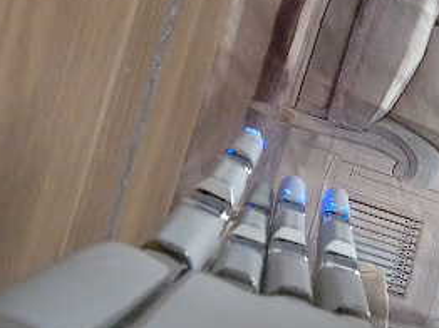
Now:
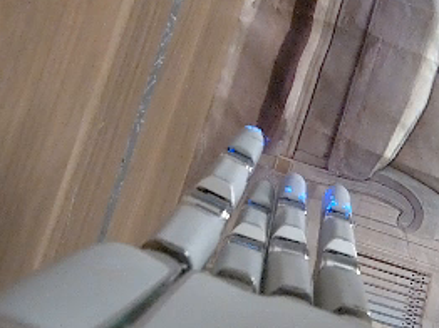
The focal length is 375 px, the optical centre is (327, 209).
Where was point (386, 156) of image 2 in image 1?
[383, 108]
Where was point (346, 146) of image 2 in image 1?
[344, 97]
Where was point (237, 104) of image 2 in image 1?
[241, 55]
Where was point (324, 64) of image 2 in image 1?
[325, 16]
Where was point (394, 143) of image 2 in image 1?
[391, 95]
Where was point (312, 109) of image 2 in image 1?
[313, 60]
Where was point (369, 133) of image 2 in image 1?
[367, 84]
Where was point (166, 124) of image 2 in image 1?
[178, 73]
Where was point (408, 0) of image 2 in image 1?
out of view
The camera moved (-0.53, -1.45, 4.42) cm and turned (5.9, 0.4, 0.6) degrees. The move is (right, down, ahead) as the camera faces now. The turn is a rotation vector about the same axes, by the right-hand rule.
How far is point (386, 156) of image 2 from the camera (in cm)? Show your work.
In image 1: (383, 108)
Lens distortion: small, but non-square pixels can throw off triangulation
Estimated depth ≈ 57.0 cm
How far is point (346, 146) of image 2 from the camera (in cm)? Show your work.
In image 1: (344, 97)
Lens distortion: small, but non-square pixels can throw off triangulation
Estimated depth ≈ 55.7 cm
